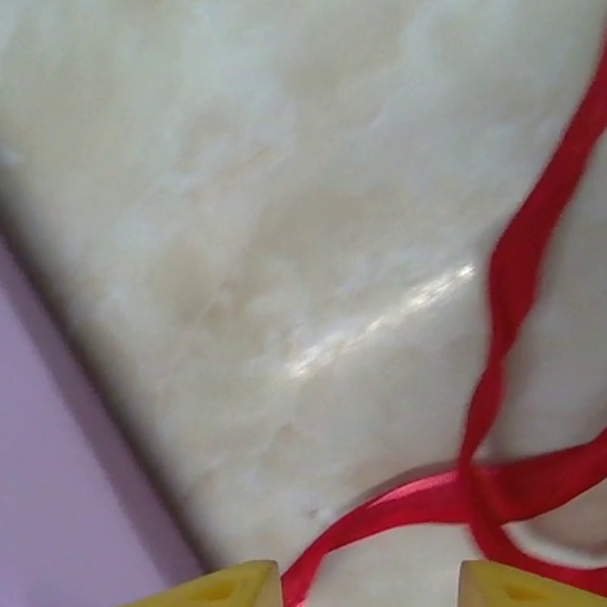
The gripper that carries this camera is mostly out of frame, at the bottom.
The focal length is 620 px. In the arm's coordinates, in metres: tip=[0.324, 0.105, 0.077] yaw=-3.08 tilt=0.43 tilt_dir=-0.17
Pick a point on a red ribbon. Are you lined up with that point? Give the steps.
Red ribbon: pixel (488, 496)
Spot straight below the gripper: (482, 411)
Error right in the picture ≈ 0.004 m
Error up in the picture ≈ -0.022 m
Picture right, in the arm's axes = (cos(yaw), sin(yaw)) = (cos(-3.08), sin(-3.08)) = (-0.998, -0.062)
Picture up, in the arm's axes = (-sin(yaw), cos(yaw)) = (0.062, -0.998)
Move = error right · picture right + error up · picture up = 0.004 · (-0.998, -0.062) + (-0.022) · (0.062, -0.998) = (-0.005, 0.022) m
Target = tip + move = (0.324, 0.105) + (-0.005, 0.022) = (0.319, 0.127) m
Length of the move = √((-0.005)² + 0.022²) = 0.023 m
Lined up (within 0.02 m)? 0.023 ≥ 0.02, so no
